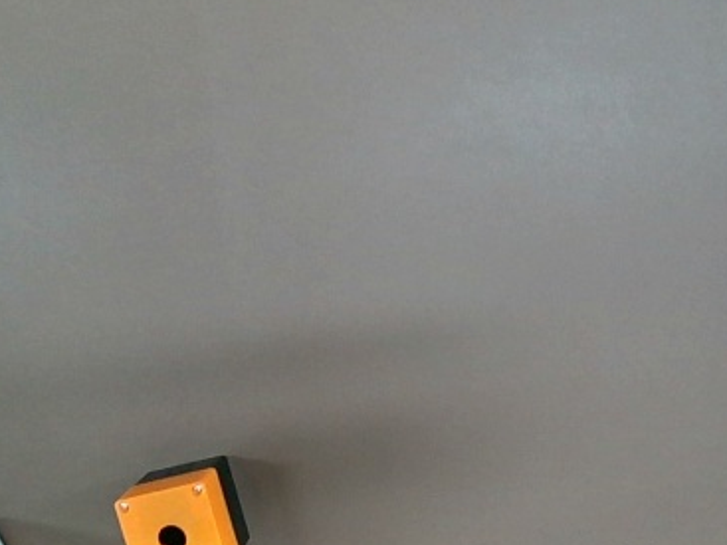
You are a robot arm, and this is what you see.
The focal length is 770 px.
**Question:** How far is point (284, 282) from me, looking through this camera in cm? A rough figure will do. Leave out the unit.
**Answer:** 63

**Question:** Report the depth value at point (155, 411). In cm, please. A rough figure will do. Leave out the unit.
**Answer:** 66

**Question:** Guess how far point (454, 468) is from the lens. In cm, please. A rough figure will do. Leave out the unit.
**Answer:** 63

**Question:** Find the depth of point (462, 349). In cm, please. A rough figure will do. Leave out the unit.
**Answer:** 62

**Question:** Would you say point (569, 405) sits under 100 centimetres away from the camera? Return a boolean.
**Answer:** true

**Question:** So how far is point (420, 193) from point (642, 175) in cm? A rough figure will do. Leave out the unit.
**Answer:** 18

**Question:** Camera distance of point (642, 175) in cm? A rough figure will do. Leave out the unit.
**Answer:** 59

**Question:** Between point (155, 411) and point (462, 349), what's the distance in cm? A rough figure will do. Leave out the unit.
**Answer:** 26

